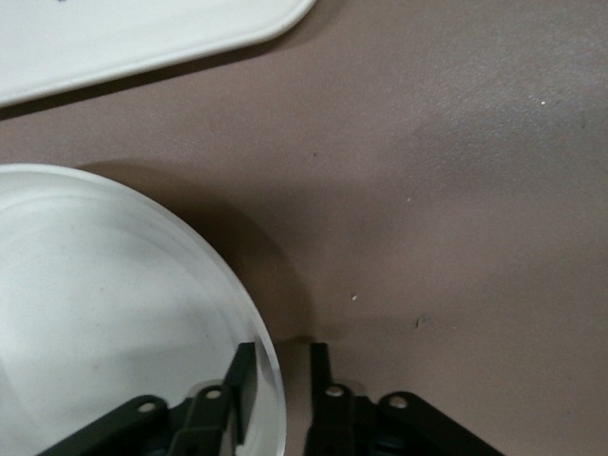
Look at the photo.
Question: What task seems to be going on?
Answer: A gripper seems to be reaching for the rim of a round dish.

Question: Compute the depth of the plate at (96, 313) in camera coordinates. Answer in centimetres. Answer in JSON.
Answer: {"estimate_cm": 17.7}

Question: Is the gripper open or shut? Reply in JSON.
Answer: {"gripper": "open"}

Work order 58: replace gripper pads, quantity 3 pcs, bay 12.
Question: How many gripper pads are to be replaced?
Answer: The work order calls for 3 pcs.

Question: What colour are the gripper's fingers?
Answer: The gripper's fingers are black.

